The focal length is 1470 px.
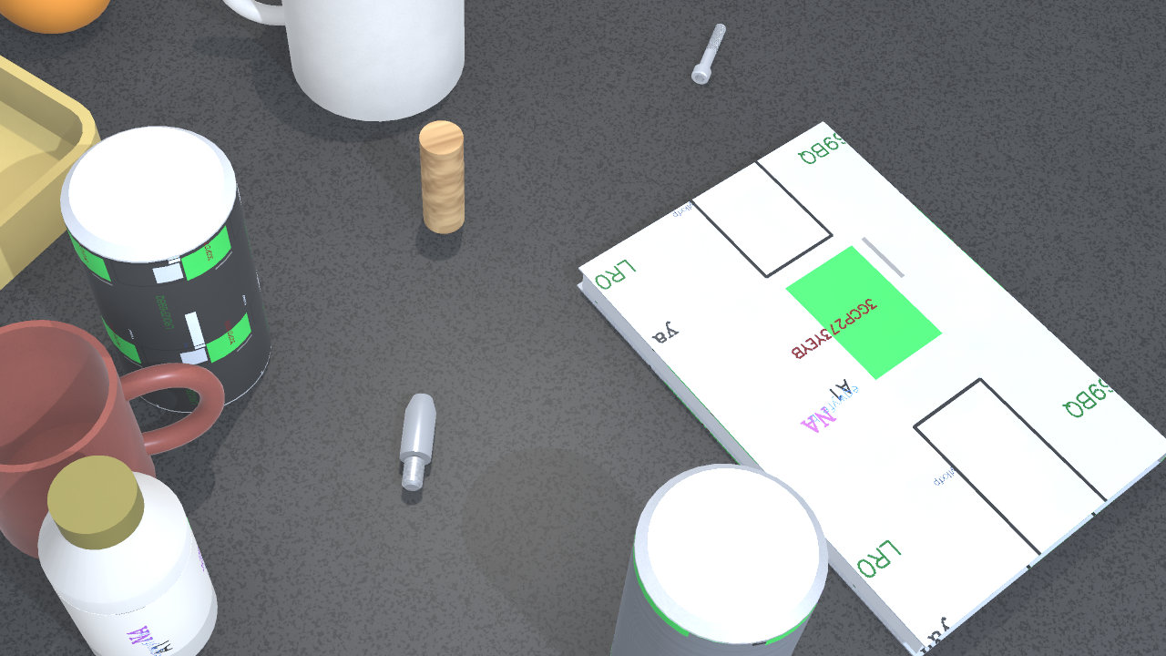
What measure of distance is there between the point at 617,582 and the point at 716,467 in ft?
0.407

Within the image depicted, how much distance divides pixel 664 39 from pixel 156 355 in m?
0.330

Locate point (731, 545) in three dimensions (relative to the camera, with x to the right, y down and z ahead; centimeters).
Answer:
(5.0, 7.3, 49.5)

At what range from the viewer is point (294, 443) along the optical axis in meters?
0.643

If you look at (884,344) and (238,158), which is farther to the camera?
(238,158)

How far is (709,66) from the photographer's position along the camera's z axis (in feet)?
2.528

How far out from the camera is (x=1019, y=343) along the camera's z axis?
67.6cm

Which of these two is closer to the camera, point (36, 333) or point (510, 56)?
point (36, 333)

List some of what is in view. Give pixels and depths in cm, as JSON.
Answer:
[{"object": "cylinder", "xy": [442, 176], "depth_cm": 67.2}]

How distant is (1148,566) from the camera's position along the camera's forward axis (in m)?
0.635

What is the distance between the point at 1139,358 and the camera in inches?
27.31

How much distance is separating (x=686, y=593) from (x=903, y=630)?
0.160 metres

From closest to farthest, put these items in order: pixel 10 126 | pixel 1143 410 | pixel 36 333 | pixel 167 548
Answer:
pixel 167 548 < pixel 36 333 < pixel 1143 410 < pixel 10 126

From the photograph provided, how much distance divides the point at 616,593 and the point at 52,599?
0.755 ft

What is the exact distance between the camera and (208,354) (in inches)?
24.04

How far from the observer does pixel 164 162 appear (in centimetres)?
56.9

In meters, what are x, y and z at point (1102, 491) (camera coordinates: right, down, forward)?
(0.225, 0.071, 0.636)

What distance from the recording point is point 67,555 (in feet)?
1.685
